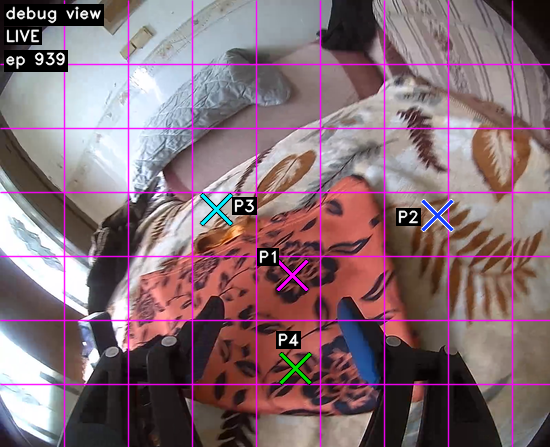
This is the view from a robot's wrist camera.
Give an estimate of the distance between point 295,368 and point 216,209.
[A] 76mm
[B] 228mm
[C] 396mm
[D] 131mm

[C] 396mm

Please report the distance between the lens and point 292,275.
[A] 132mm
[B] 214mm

[B] 214mm

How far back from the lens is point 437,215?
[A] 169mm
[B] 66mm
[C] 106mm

[A] 169mm

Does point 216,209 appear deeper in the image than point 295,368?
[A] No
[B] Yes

[B] Yes

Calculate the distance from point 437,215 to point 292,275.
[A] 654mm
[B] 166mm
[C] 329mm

[B] 166mm

